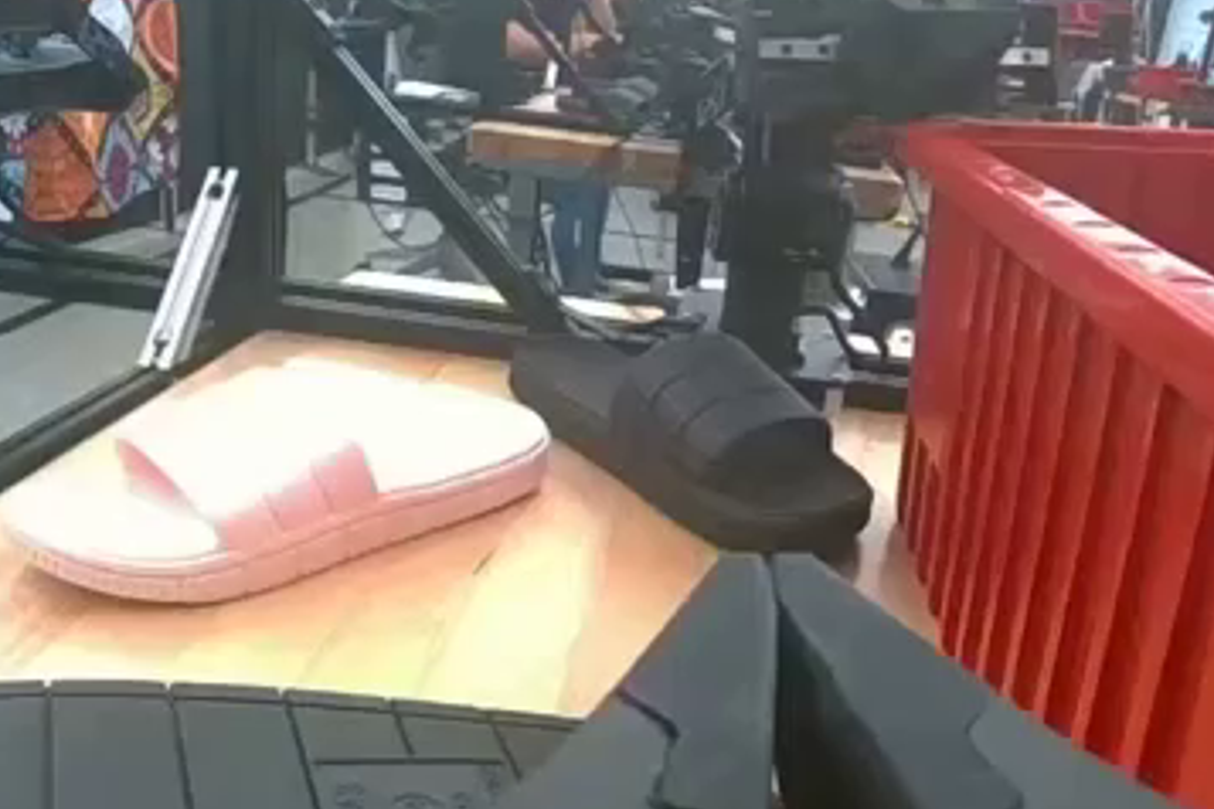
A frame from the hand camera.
Seen from the camera, does reaching the black slide near x=681, y=416 from its left put the hand between the pink slide near x=317, y=457 and the black slide near x=681, y=416?
A. no
B. yes
Answer: B. yes
Tap the black slide near x=681, y=416 on its right side, camera view. Does the black slide near x=681, y=416 end up closer or farther, relative to the pink slide near x=317, y=457?
A. closer
B. farther
Answer: A. closer
